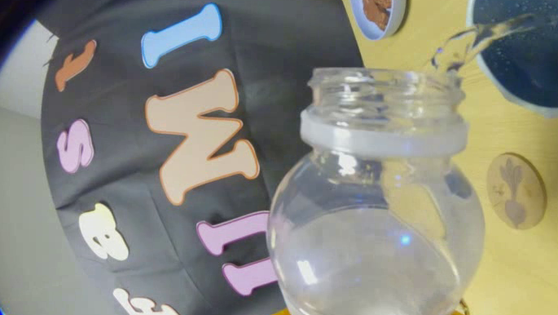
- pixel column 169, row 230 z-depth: 81.1 cm
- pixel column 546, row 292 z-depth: 11.9 cm
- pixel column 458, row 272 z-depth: 5.4 cm
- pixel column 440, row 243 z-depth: 5.6 cm
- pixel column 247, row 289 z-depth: 79.3 cm
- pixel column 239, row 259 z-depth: 78.5 cm
